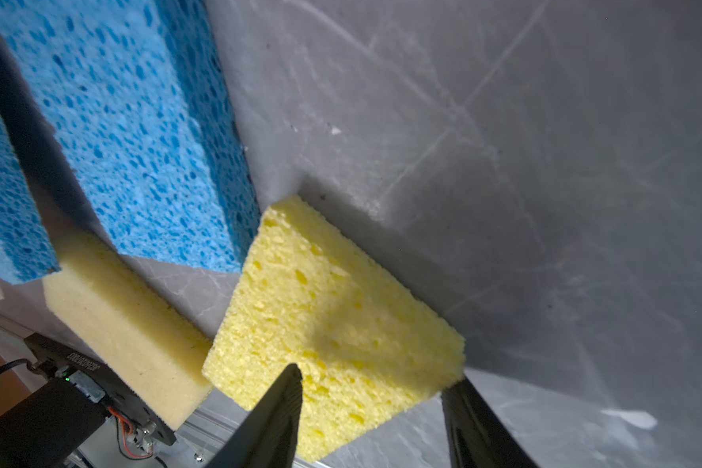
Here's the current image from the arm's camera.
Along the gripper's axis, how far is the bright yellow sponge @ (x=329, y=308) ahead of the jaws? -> 0.5 cm
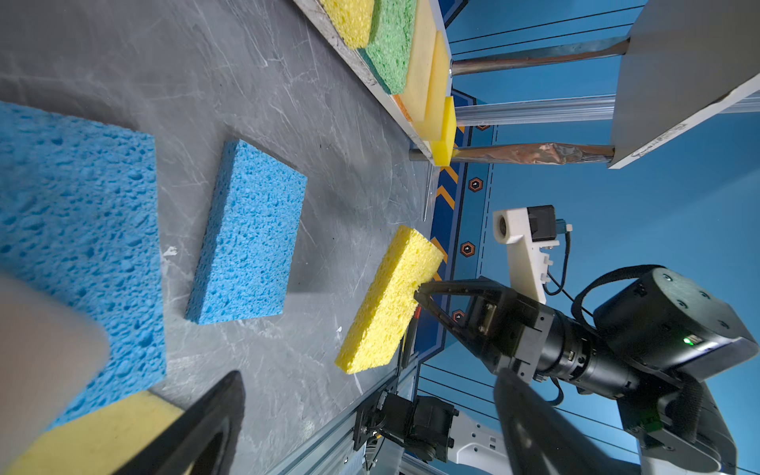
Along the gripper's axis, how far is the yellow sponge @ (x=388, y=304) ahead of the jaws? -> 11.8 cm
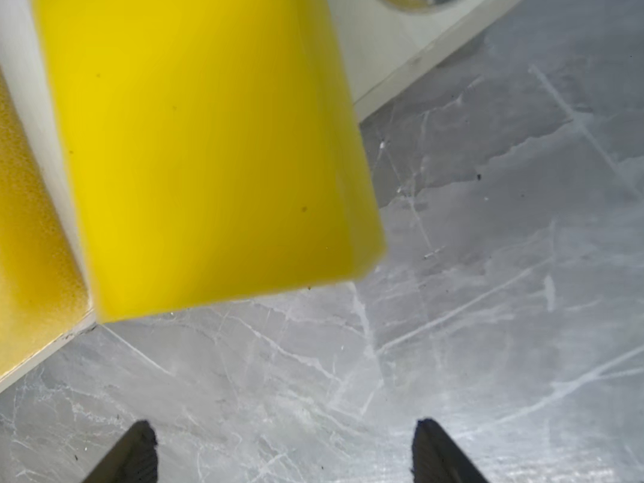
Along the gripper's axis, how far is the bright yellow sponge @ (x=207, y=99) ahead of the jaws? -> 3.0 cm
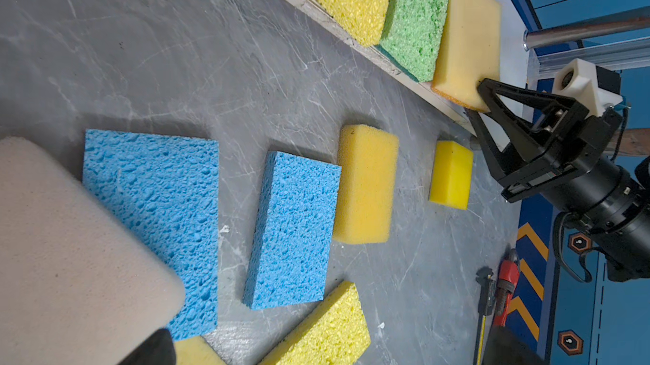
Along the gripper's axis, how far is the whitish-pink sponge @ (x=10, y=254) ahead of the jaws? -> 5.0 cm
